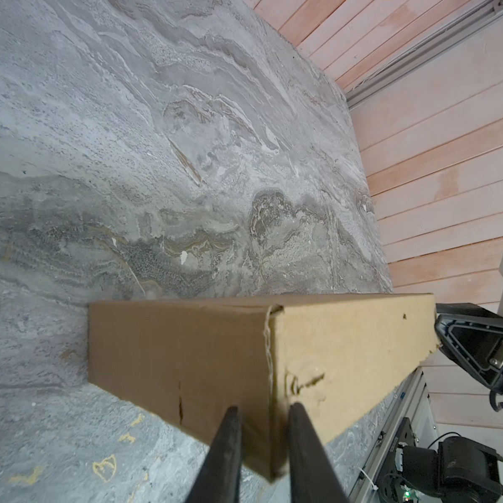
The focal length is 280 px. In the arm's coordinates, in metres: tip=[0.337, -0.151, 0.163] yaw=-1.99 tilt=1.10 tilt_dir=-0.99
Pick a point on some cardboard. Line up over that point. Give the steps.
Cardboard: at (193, 357)
Going straight down, the gripper lands at: (262, 422)
Offset right in the image ~ -0.007 m
Offset up in the image ~ 0.021 m
Image right, in the arm's axes = (cos(yaw), sin(yaw)) = (cos(-1.99), sin(-1.99)) = (-0.407, -0.913)
Image up, in the arm's axes = (-sin(yaw), cos(yaw)) = (0.913, -0.407)
Move = offset right * image right + offset up * image up = -0.007 * (-0.407, -0.913) + 0.021 * (0.913, -0.407) = (0.022, -0.002) m
Goal = tip + move = (0.337, -0.151) + (0.022, -0.002) = (0.359, -0.153) m
Distance to move = sqrt(0.022**2 + (-0.002)**2) = 0.022 m
Lined up before moving (within 0.02 m)? 0.022 >= 0.02, so no
